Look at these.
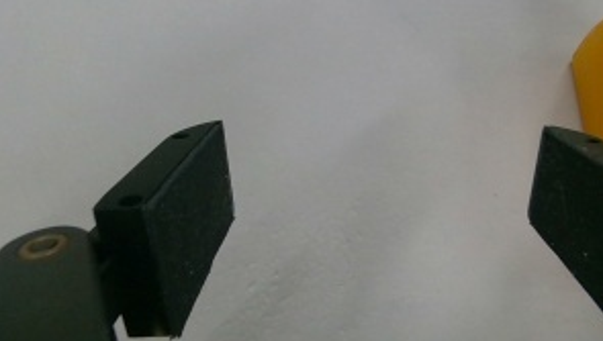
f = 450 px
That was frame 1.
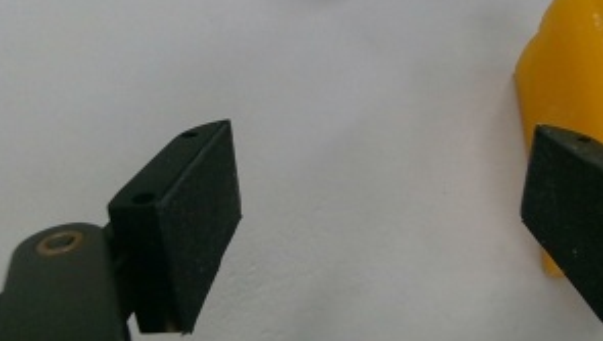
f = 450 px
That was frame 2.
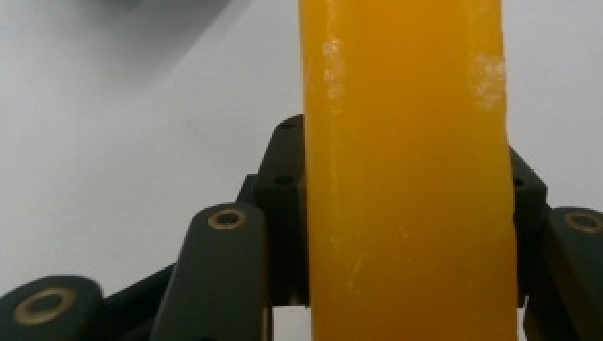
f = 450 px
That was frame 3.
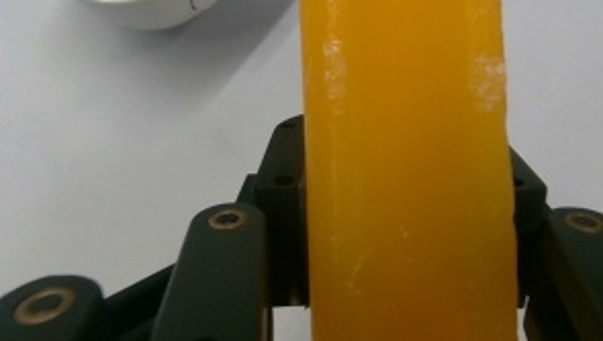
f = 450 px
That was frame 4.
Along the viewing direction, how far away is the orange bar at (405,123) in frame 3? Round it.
about 7 cm
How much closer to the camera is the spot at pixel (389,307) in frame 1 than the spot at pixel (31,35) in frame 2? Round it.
9 cm
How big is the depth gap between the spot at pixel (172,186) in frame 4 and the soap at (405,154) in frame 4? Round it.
about 14 cm
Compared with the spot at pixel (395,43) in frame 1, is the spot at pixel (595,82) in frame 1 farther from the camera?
no
